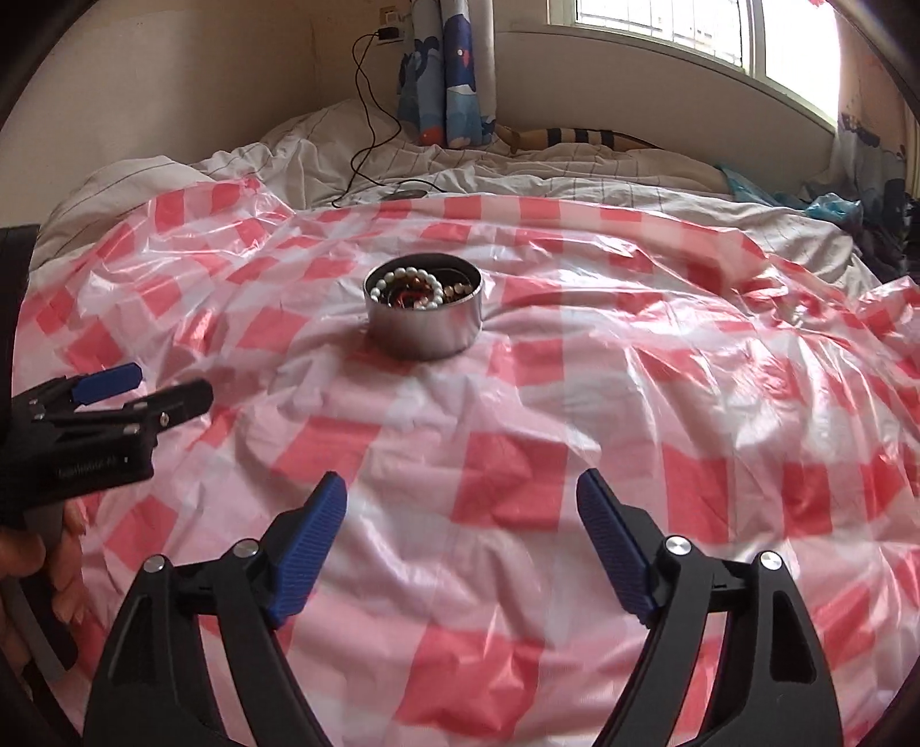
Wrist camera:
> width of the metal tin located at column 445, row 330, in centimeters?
8.9 centimeters
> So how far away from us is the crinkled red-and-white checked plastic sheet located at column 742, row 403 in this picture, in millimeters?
194 millimeters
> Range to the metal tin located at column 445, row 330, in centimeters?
26.4 centimeters
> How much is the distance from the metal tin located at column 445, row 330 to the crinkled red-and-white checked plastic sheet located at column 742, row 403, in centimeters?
23.0 centimeters
